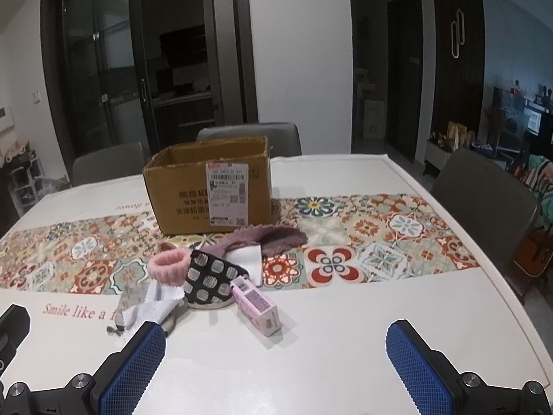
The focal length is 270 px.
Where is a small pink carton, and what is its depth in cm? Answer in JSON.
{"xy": [255, 308], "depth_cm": 30.5}
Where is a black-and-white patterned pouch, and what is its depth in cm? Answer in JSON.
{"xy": [210, 279], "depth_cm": 35.2}
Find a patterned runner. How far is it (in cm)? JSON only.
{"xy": [380, 249], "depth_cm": 45.3}
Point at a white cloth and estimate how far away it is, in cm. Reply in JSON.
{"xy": [149, 309], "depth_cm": 33.5}
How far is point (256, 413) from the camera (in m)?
0.248
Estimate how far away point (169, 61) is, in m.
2.865
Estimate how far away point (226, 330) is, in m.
0.340
